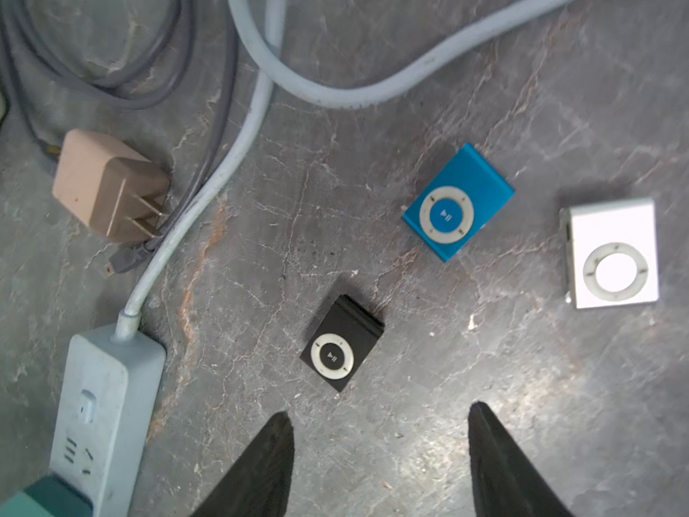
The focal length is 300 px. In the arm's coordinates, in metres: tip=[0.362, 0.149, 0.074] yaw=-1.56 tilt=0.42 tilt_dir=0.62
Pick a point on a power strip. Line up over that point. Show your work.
Power strip: pixel (113, 373)
Going straight down, the gripper lands at: (408, 353)
Offset right in the image ≈ -0.161 m
Offset up in the image ≈ -0.018 m
Image right, in the arm's axes = (cos(yaw), sin(yaw)) = (cos(-1.56), sin(-1.56)) = (0.011, -1.000)
Image up, in the arm's axes = (-sin(yaw), cos(yaw)) = (1.000, 0.011)
Move = offset right × image right + offset up × image up = -0.161 × (0.011, -1.000) + (-0.018) × (1.000, 0.011) = (-0.020, 0.161) m
Goal = tip + move = (0.362, 0.149) + (-0.020, 0.161) = (0.342, 0.310) m
Length of the move = √((-0.020)² + 0.161²) = 0.162 m
Already lined up (within 0.02 m)? 0.162 ≥ 0.02, so no
